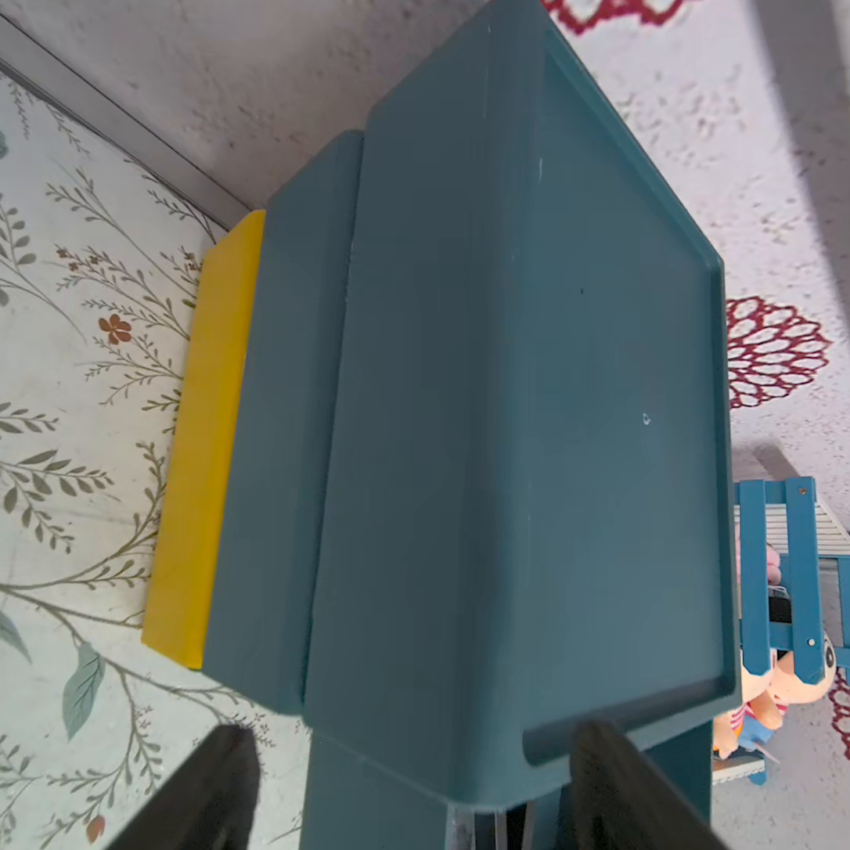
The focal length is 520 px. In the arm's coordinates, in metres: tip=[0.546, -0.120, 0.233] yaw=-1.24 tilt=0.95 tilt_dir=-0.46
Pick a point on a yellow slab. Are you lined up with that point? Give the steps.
Yellow slab: at (174, 628)
Spot straight below the gripper: (101, 618)
Error right in the picture ≈ 0.014 m
Error up in the picture ≈ 0.000 m
Picture right, in the arm's axes = (cos(yaw), sin(yaw)) = (cos(-1.24), sin(-1.24)) = (0.325, -0.946)
Picture up, in the arm's axes = (-sin(yaw), cos(yaw)) = (0.946, 0.325)
Move = error right · picture right + error up · picture up = 0.014 · (0.325, -0.946) + 0.000 · (0.946, 0.325) = (0.005, -0.013) m
Target = tip + move = (0.546, -0.120) + (0.005, -0.013) = (0.551, -0.133) m
Distance to move = √(0.005² + (-0.013)²) = 0.014 m
Lined up (within 0.02 m)? 0.014 < 0.02, so yes
